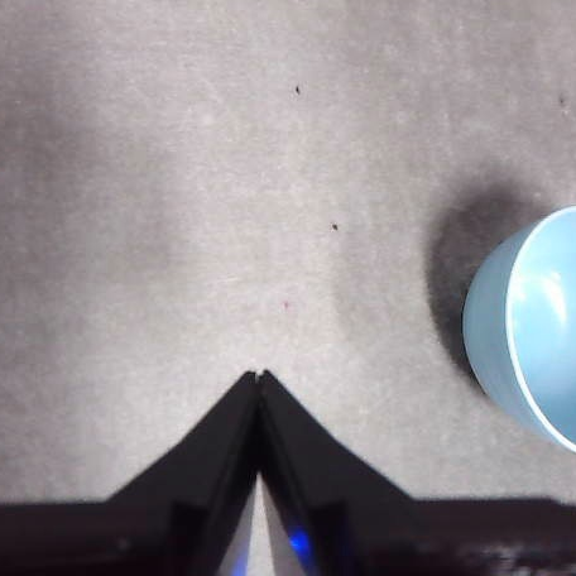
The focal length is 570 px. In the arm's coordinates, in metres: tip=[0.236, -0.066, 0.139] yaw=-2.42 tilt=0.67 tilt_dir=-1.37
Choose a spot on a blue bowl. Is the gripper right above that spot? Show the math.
Blue bowl: pixel (557, 310)
Going straight down, the gripper lands at: (147, 404)
Gap right in the image ≈ 0.236 m
Gap up in the image ≈ 0.051 m
Image right, in the arm's axes = (cos(yaw), sin(yaw)) = (cos(-2.42), sin(-2.42)) = (-0.751, -0.661)
Image up, in the arm's axes = (-sin(yaw), cos(yaw)) = (0.661, -0.751)
Move = gap right × image right + gap up × image up = 0.236 × (-0.751, -0.661) + 0.051 × (0.661, -0.751) = (-0.144, -0.194) m
New position = tip + move = (0.236, -0.066) + (-0.144, -0.194) = (0.092, -0.260) m
Length of the move = √((-0.144)² + (-0.194)²) = 0.242 m
Lined up (within 0.02 m)? 0.242 ≥ 0.02, so no
